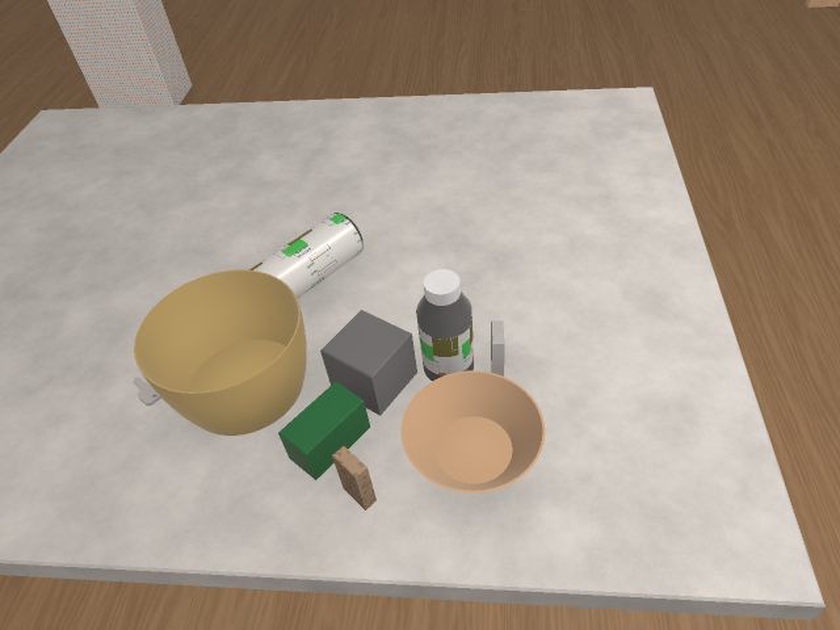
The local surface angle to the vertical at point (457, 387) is 35°.
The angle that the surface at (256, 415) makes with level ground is 77°.
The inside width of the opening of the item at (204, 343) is 13.9 centimeters.
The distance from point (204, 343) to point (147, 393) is 6.9 centimeters.
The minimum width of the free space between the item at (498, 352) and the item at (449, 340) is 1.6 centimeters.
